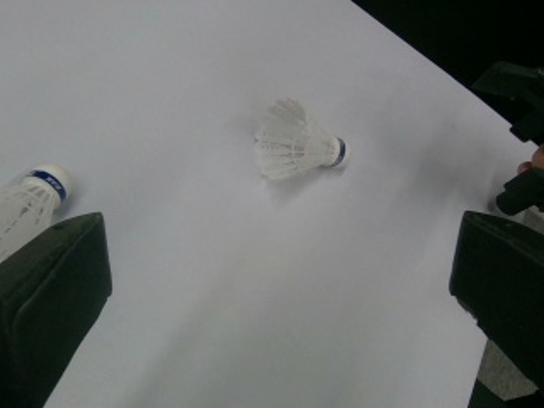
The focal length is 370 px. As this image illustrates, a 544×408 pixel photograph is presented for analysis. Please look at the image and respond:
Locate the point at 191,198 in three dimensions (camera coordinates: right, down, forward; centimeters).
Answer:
(-5.9, -0.4, 26.4)

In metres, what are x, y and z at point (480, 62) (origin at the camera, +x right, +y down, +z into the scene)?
(0.308, -0.212, 0.571)

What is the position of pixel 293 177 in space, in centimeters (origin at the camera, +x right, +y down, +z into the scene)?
(1.7, -2.2, 31.0)

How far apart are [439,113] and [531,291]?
408mm

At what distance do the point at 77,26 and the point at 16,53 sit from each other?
0.190 feet

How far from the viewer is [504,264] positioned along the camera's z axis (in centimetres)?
7.8

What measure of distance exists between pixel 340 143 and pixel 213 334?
0.181 m

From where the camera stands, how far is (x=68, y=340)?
70mm

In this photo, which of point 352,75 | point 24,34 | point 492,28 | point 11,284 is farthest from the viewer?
point 492,28

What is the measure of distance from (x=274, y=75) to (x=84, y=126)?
187 millimetres

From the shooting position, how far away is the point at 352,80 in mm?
403

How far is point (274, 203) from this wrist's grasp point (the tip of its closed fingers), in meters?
0.178

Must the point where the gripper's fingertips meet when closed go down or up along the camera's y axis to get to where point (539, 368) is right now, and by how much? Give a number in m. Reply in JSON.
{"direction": "down", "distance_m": 0.022}

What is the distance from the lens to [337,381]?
0.244 m

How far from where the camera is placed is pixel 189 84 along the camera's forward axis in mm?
314

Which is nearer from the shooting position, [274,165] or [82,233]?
[82,233]

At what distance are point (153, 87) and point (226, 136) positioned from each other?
0.073m

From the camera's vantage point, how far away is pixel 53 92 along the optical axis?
0.849 feet

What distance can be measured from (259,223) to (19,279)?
220mm

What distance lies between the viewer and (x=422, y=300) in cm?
30.3

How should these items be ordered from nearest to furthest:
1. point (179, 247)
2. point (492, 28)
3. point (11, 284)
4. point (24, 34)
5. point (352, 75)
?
point (11, 284), point (179, 247), point (24, 34), point (352, 75), point (492, 28)

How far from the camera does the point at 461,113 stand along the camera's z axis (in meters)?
0.451

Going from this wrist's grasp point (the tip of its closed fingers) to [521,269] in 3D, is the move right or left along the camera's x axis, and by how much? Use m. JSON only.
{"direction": "right", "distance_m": 0.046}

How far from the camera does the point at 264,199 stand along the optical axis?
0.288m

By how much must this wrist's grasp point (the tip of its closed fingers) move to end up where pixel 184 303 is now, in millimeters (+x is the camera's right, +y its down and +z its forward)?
(-57, 56, 115)

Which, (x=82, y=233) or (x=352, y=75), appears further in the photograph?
(x=352, y=75)

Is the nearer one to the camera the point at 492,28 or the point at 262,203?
the point at 262,203
